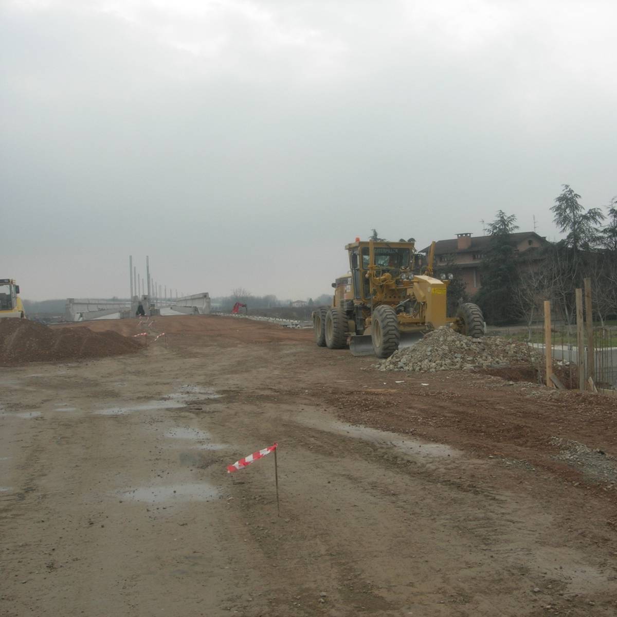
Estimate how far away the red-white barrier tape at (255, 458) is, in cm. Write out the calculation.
Edges: (227, 471), (277, 445)
Actual size ≈ 41.2 cm
Apparent size = √((277 - 227)² + (471 - 445)²) = 56 px
Focal length ≈ 900 px
Depth = focal length × actual size / apparent size = 900 × 41.2 / 56 = 662.1 cm
